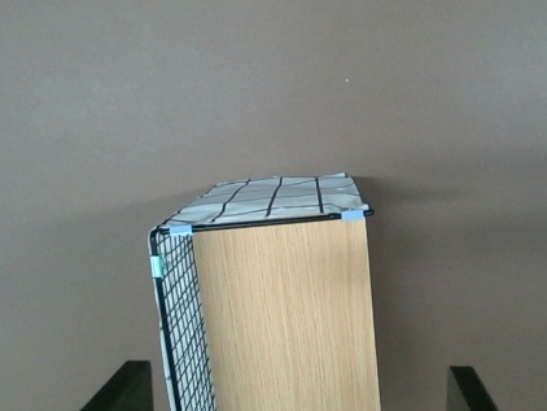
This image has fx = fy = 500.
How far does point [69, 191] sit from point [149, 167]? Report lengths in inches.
3.8 inches
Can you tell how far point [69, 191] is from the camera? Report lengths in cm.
60.1 centimeters
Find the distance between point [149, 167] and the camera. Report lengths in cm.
58.9 centimeters
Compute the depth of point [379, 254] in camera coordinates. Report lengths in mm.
587 millimeters
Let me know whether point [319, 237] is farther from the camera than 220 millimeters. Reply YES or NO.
YES
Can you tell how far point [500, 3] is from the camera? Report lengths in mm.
527 millimeters
